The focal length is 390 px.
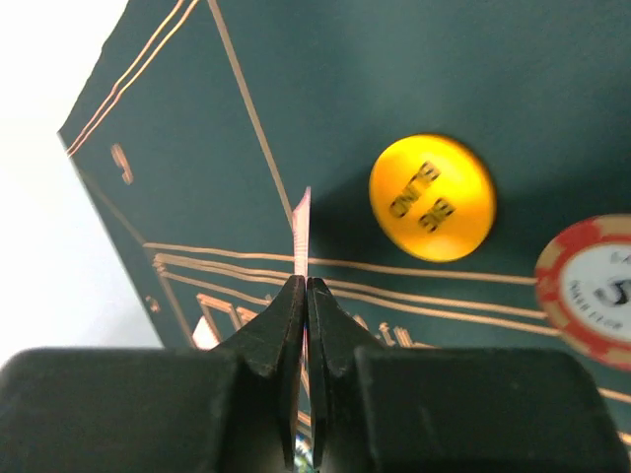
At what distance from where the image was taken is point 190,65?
0.768 feet

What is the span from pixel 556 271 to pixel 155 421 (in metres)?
0.100

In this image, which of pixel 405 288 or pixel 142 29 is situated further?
pixel 142 29

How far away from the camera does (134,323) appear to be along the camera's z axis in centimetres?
73.0

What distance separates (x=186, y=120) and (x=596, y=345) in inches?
10.11

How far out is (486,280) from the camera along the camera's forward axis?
142mm

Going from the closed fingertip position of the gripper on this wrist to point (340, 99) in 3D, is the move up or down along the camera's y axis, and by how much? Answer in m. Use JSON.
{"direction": "up", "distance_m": 0.074}

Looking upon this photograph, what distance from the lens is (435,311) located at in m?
0.168

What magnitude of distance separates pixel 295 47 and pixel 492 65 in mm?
86

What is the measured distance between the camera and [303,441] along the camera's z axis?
13.99 inches

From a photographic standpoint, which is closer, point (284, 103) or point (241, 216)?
point (284, 103)

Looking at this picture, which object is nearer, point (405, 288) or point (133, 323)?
point (405, 288)

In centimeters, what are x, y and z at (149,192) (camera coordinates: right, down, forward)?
(-16.8, -4.3, 39.6)

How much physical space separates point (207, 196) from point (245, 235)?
5.0 cm

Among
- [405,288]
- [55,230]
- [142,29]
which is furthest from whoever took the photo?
[55,230]

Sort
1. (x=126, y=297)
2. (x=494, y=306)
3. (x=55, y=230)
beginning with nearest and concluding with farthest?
(x=494, y=306) < (x=55, y=230) < (x=126, y=297)

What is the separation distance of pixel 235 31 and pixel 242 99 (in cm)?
3.3

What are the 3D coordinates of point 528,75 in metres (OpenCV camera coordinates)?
(0.059, -0.044, 0.105)

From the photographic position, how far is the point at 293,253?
23.6 cm

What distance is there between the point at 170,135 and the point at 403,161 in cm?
22.1

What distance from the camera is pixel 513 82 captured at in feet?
0.357

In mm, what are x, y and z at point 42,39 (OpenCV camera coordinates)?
(-321, -232, 456)

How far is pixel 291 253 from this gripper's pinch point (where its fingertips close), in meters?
0.089

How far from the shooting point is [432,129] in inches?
5.25

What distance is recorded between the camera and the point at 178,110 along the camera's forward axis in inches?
10.66

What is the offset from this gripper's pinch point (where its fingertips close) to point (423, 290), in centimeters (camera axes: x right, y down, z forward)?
(5.0, 0.5, 1.8)

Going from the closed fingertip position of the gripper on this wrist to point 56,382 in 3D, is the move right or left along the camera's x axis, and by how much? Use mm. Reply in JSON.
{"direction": "left", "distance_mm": 18}
